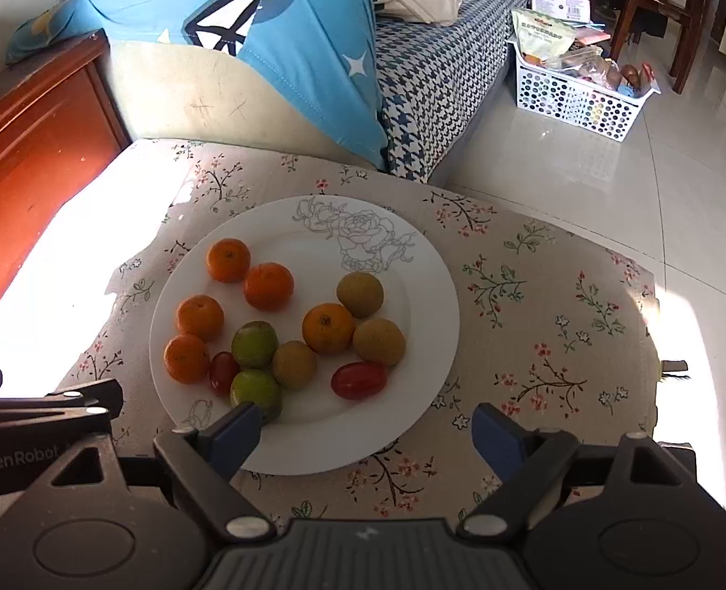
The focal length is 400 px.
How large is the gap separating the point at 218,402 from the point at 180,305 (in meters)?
0.069

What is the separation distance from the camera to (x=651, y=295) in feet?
0.851

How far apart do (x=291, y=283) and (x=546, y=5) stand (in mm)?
1292

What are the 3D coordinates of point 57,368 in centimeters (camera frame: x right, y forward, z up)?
(-24.9, 25.4, -5.6)

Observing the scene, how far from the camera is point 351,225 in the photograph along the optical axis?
292 millimetres

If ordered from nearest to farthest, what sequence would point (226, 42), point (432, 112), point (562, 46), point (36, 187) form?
point (226, 42)
point (36, 187)
point (432, 112)
point (562, 46)

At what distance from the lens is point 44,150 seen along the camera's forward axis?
12.36 inches

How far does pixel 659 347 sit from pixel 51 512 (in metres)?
0.330

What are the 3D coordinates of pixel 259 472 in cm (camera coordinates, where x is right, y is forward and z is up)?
(-5.9, 20.9, -10.1)

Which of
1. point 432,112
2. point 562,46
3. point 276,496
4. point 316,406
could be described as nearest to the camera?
point 276,496

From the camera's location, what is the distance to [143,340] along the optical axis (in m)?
0.264

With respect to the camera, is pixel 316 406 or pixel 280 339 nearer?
pixel 316 406

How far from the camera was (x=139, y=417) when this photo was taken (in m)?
0.231

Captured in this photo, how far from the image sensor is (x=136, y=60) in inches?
12.80

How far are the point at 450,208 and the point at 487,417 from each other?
0.222 meters

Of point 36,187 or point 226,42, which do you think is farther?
point 36,187

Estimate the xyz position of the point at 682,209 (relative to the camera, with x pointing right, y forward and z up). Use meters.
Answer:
(0.822, 0.781, 0.232)

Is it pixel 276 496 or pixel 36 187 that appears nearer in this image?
pixel 276 496

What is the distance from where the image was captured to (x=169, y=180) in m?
0.361

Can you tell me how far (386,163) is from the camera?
0.399m

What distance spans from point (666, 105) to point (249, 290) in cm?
172.4

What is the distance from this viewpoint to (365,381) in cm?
21.6

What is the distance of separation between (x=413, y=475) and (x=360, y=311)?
10.1 cm
